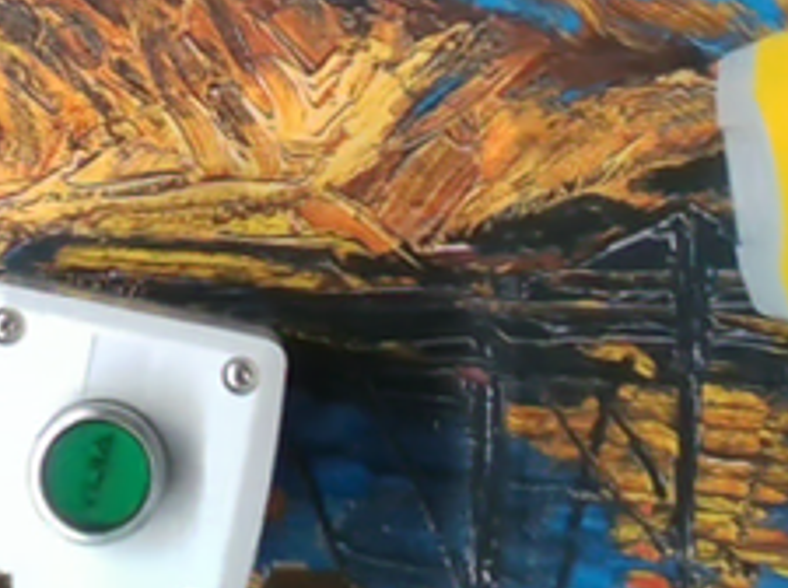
Tell me how far into the scene the small green button at <99, 470> sits, measured from the camera. Reply in plain English.
Answer:
As far as I can tell, the small green button at <99, 470> is 13.1 inches from the camera.
Edge to edge, how wide is the small green button at <99, 470>? Reply in plain English.
Answer:
In reality, the small green button at <99, 470> is 0.9 inches wide.
